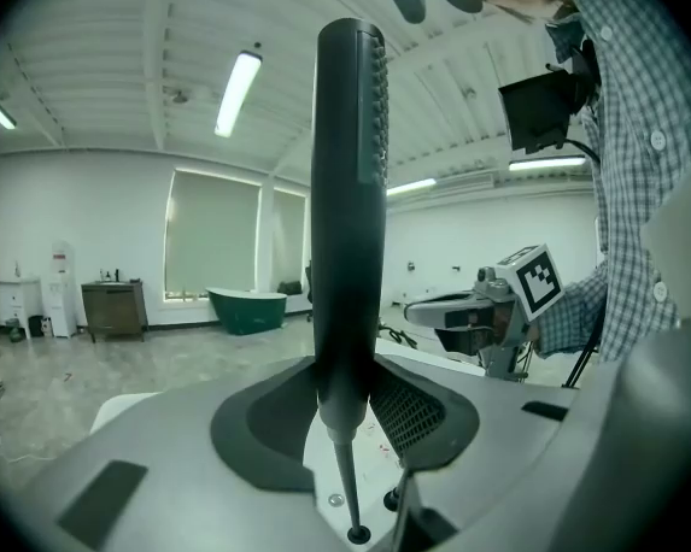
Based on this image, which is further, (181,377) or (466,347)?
(181,377)

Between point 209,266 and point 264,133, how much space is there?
7.927 ft

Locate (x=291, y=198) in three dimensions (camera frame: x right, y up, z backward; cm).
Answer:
(-117.7, 169.4, -364.4)

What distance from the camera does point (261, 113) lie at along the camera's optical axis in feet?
5.50

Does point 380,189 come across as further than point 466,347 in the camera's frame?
No

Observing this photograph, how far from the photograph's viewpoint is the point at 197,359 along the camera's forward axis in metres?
1.66

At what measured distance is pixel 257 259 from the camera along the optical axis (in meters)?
3.28

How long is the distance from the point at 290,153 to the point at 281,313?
105.59 inches

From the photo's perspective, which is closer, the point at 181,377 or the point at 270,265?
the point at 181,377

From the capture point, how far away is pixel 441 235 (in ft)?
13.19

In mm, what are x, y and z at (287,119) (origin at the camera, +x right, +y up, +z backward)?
(-750, 2065, -1851)

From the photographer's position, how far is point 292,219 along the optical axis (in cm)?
371.5

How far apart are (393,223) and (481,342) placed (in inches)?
200.50

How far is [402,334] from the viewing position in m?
2.49

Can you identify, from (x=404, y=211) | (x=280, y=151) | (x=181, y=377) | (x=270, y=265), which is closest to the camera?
(x=181, y=377)

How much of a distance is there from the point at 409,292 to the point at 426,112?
408.2 centimetres

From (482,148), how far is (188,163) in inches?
186.39

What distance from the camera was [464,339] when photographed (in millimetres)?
234

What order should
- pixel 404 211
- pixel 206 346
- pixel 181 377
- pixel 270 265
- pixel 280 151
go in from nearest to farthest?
1. pixel 181 377
2. pixel 206 346
3. pixel 280 151
4. pixel 270 265
5. pixel 404 211

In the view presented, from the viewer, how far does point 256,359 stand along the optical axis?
6.405ft

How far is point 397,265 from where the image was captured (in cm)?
501.9

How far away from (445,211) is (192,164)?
17.418ft

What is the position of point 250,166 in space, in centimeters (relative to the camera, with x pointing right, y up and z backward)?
(-171.0, 195.9, -269.8)
